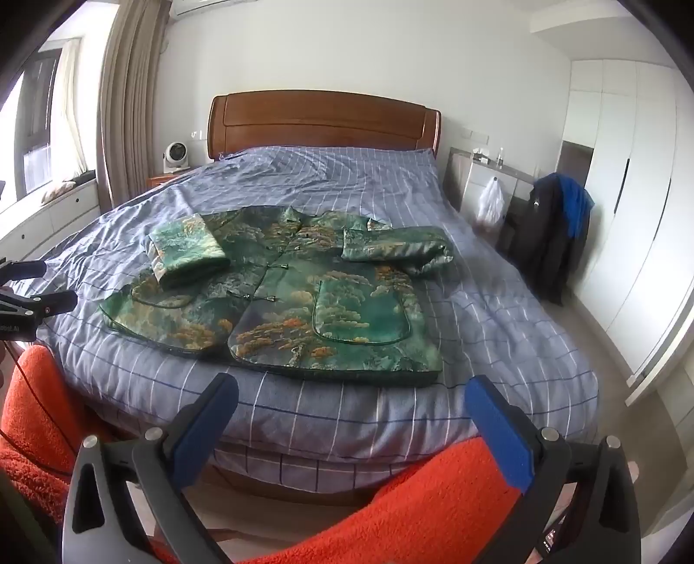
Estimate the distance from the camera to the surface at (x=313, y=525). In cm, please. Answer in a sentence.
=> That's 53 cm.
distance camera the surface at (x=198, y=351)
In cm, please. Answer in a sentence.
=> I'd say 31 cm.
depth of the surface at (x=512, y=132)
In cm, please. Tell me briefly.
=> Close to 183 cm.
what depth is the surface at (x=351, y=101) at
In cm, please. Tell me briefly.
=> About 169 cm from the camera.
